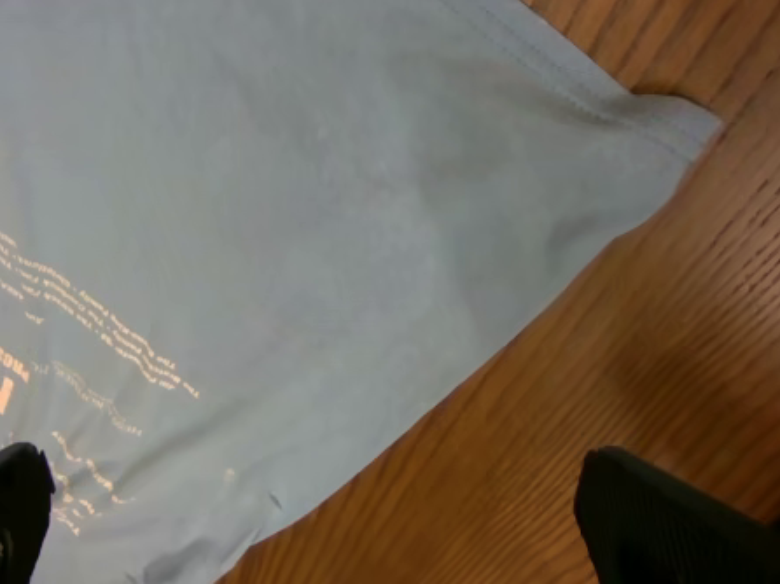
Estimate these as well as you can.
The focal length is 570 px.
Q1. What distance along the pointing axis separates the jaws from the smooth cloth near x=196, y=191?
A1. 190 millimetres

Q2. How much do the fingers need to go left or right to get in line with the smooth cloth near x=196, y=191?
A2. 57 millimetres to the left

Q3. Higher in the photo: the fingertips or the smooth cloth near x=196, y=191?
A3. the smooth cloth near x=196, y=191

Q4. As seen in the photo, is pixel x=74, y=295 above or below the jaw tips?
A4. above

